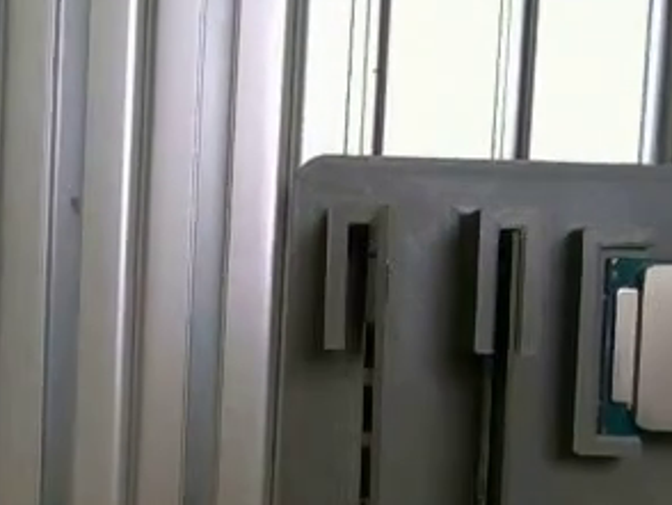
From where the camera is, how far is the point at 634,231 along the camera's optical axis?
230mm

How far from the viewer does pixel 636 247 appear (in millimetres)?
231

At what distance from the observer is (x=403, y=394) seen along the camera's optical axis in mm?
236

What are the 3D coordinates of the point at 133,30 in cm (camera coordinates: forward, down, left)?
(24.8, -5.9, 5.5)

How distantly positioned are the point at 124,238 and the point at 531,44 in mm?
121

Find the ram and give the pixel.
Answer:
(366, 419)

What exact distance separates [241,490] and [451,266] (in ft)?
0.27

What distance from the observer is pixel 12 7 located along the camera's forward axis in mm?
247

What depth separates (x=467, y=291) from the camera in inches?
9.38

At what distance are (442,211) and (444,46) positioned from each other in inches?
1.79

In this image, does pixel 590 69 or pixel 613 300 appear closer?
pixel 613 300

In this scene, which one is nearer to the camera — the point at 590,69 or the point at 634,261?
the point at 634,261

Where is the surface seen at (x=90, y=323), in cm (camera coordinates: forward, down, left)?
(24.2, 1.9, 6.7)

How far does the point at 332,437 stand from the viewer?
0.781 ft

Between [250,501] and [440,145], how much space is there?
0.11 metres

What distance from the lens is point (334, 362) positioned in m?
0.24

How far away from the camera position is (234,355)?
0.795 ft
